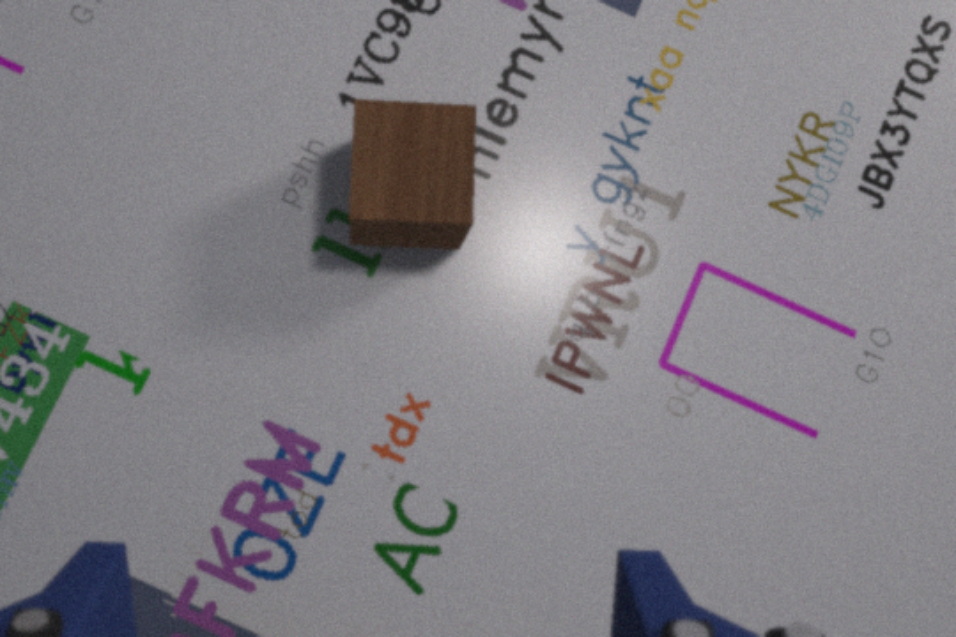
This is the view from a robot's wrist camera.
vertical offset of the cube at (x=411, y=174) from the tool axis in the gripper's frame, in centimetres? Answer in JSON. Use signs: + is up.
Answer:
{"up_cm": 4.2}
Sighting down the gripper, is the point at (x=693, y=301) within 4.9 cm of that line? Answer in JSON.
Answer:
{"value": false}
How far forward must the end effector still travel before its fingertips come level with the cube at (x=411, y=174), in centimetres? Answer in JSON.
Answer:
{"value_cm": 15.3}
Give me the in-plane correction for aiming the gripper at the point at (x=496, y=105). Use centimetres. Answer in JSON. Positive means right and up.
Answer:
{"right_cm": 3.2, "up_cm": 5.7}
